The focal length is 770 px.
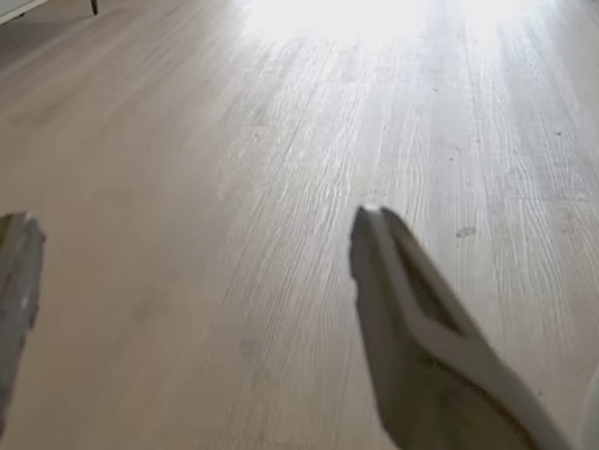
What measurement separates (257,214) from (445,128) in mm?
483

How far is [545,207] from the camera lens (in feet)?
4.21

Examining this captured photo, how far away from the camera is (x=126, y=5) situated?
106.12 inches

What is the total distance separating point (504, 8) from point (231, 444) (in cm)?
183.0

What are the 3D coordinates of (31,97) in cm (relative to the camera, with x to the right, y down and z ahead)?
(-67.4, -31.6, 187.1)

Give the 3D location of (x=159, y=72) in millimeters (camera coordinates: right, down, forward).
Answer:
(-369, -400, 2001)

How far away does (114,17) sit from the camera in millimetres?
2534

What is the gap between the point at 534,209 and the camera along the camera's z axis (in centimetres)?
127.6

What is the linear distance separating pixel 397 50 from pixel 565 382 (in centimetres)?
127.8

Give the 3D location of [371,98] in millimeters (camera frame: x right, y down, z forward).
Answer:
(158, -281, 1744)

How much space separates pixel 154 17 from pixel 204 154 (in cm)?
116.1

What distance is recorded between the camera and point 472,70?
1856 mm

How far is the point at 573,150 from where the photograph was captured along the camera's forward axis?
1455 millimetres

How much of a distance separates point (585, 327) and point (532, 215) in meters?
0.28

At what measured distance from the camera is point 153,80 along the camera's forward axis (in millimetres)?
1956

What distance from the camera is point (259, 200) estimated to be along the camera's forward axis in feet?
4.40

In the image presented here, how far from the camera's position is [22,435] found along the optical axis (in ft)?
2.87
